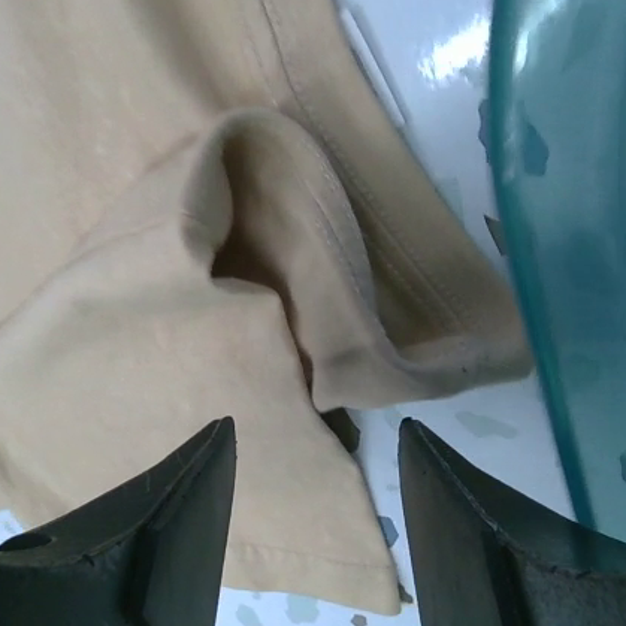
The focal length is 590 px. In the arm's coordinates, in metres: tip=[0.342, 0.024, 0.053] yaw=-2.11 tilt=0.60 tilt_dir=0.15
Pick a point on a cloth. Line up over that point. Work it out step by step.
Cloth: pixel (135, 218)
Where the gripper would land: (353, 390)
Offset right in the image: about -0.065 m
Offset up in the image: about 0.046 m
Image right, in the arm's axes = (cos(yaw), sin(yaw)) = (cos(-2.11), sin(-2.11)) = (-0.513, -0.858)
Image up, in the arm's axes = (-sin(yaw), cos(yaw)) = (0.858, -0.513)
Move = offset right * image right + offset up * image up = -0.065 * (-0.513, -0.858) + 0.046 * (0.858, -0.513) = (0.073, 0.032) m
New position = tip + move = (0.342, 0.024) + (0.073, 0.032) = (0.415, 0.056) m
Length of the move = sqrt(0.073^2 + 0.032^2) = 0.080 m
Lined up before moving (within 0.02 m)? 0.080 >= 0.02, so no
